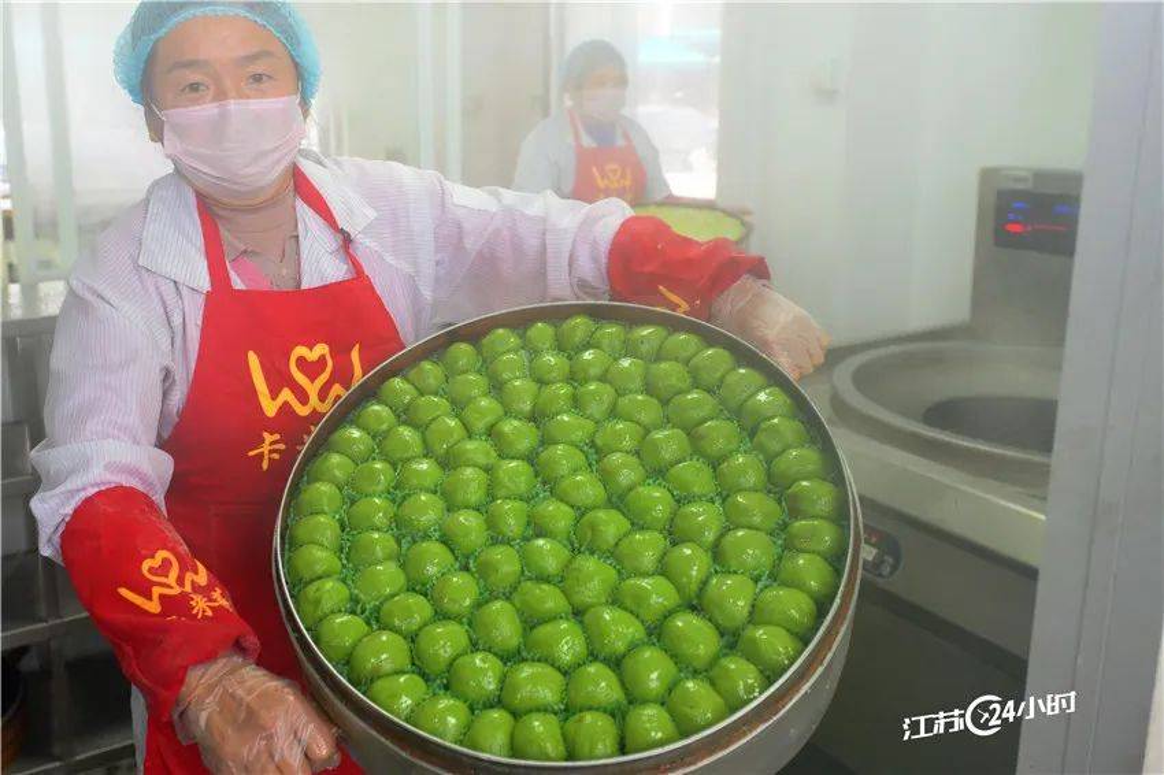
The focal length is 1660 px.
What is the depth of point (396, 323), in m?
1.995
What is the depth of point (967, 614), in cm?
195.9
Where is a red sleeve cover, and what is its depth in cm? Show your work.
Location: (148, 592)
Opposite edges: (88, 499), (195, 663)
Apparent size = √((195 - 88)² + (663 - 499)²) = 196 px
Physical size ≈ 20.5 cm
Distance = focal length × physical size / apparent size = 1660 × 20.5 / 196 = 173.6 cm
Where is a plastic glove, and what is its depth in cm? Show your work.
Location: (771, 325)
Opposite edges: (723, 292), (823, 362)
Apparent size = √((823 - 723)² + (362 - 292)²) = 122 px
Physical size ≈ 14.6 cm
Distance = focal length × physical size / apparent size = 1660 × 14.6 / 122 = 198.7 cm
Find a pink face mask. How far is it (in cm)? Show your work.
Location: (233, 144)
Opposite edges: (166, 154), (304, 133)
Apparent size = √((304 - 166)² + (154 - 133)²) = 140 px
Physical size ≈ 15.3 cm
Distance = focal length × physical size / apparent size = 1660 × 15.3 / 140 = 181.4 cm
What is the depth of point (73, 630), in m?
1.911
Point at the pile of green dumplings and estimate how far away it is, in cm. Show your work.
Location: (568, 541)
Opposite edges: (285, 566), (844, 512)
Apparent size = √((844 - 285)² + (566 - 512)²) = 562 px
Physical size ≈ 61.4 cm
Distance = focal length × physical size / apparent size = 1660 × 61.4 / 562 = 181.4 cm
